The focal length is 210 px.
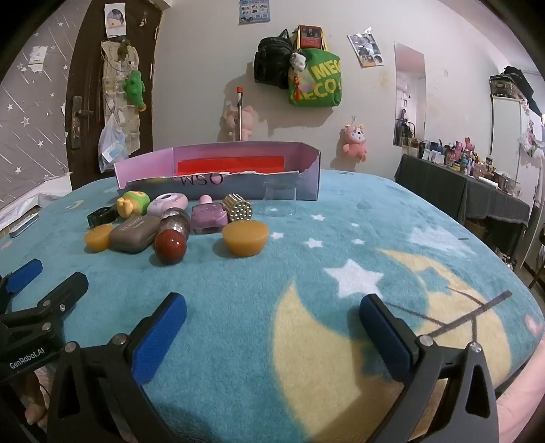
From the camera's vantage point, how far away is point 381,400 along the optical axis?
0.196 ft

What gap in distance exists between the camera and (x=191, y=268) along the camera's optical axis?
5.66 inches

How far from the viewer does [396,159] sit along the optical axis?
4.181 feet

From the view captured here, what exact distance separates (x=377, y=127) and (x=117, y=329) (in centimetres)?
158.1

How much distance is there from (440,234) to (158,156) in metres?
0.516

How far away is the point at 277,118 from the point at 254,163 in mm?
952

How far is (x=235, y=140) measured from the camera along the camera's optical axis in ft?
3.809

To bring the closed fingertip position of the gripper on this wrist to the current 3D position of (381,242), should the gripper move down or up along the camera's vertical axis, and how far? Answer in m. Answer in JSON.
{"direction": "up", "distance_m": 0.031}

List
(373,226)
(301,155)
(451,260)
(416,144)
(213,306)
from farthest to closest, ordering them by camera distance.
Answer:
(416,144)
(301,155)
(373,226)
(451,260)
(213,306)

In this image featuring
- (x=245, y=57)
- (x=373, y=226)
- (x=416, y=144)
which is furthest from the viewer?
(x=416, y=144)

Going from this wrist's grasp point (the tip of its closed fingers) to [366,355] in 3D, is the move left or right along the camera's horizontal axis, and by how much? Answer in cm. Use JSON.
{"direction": "right", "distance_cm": 4.5}

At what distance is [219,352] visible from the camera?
0.283 feet

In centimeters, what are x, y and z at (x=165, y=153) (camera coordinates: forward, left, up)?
(40.7, 24.6, 19.0)

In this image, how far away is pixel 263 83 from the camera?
1020 mm

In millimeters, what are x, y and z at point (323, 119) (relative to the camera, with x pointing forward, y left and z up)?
(1177, -326, 761)

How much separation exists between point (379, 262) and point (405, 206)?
7.48 inches

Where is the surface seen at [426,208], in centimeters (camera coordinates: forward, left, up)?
(28.2, -26.0, 4.8)

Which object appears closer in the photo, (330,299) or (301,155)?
(330,299)

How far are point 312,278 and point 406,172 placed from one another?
4.796 feet

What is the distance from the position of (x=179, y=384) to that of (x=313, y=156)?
310 mm

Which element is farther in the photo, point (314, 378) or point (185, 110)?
point (185, 110)

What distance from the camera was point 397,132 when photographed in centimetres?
117.8

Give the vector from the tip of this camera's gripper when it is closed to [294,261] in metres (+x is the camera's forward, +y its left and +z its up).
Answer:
(0.025, -0.015, 0.018)

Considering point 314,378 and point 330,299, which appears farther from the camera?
point 330,299

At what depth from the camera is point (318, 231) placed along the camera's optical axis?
19.8 cm

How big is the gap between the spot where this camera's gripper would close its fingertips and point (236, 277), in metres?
0.028

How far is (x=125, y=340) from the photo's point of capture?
6.1 cm
